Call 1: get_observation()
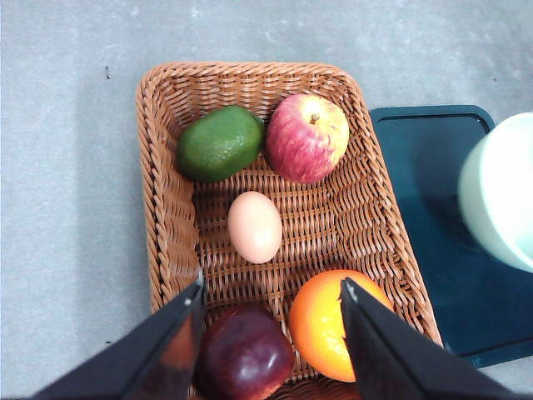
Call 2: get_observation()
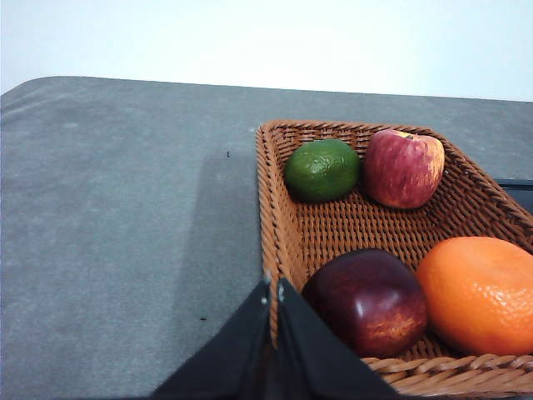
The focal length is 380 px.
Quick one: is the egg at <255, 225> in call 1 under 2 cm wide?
no
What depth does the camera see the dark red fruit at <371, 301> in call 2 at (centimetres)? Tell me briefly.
It's about 19.2 cm away.
